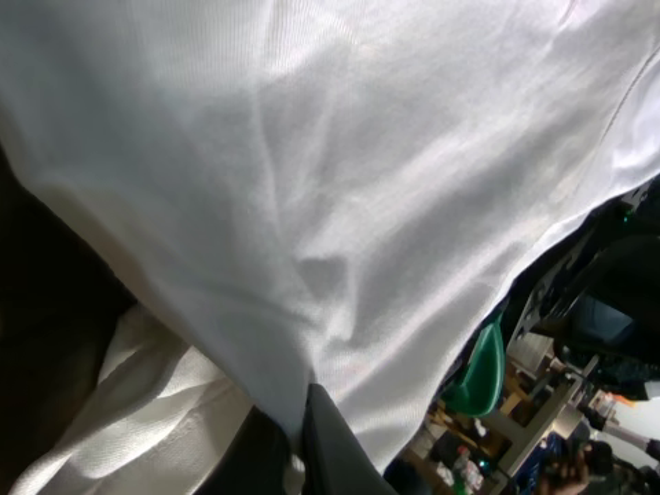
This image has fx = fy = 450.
The estimated depth of pixel (425, 109) from the camera is 106 mm.
In this image, the depth of pixel (340, 205) is roughly 98 mm.
From where the picture was taken, pixel (57, 202) is about 69 mm away.
